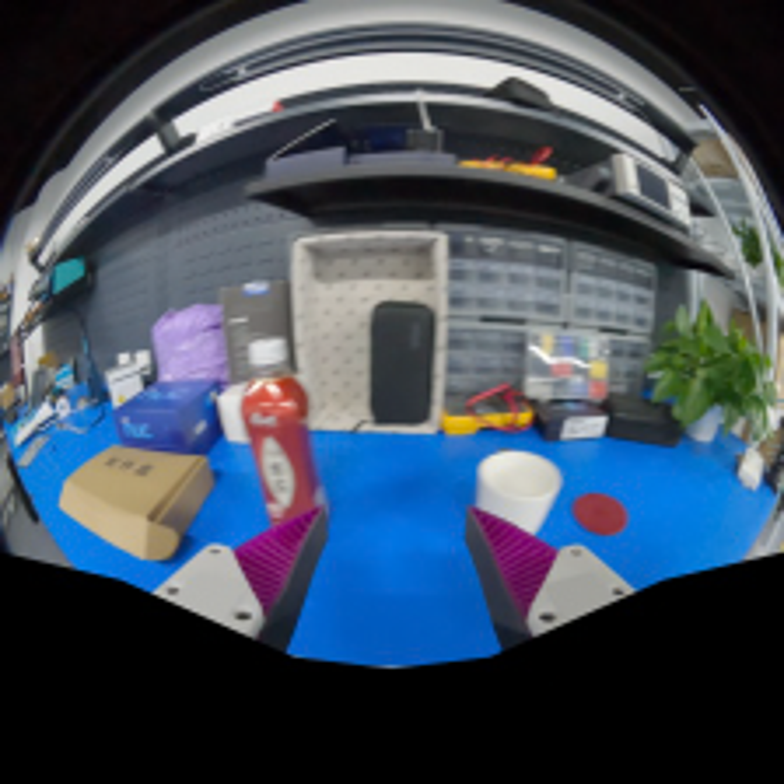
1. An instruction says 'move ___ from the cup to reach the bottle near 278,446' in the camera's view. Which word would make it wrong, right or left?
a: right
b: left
a: right
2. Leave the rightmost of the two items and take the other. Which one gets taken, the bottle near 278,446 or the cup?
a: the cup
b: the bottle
b: the bottle
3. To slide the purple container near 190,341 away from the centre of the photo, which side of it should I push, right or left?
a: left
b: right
b: right
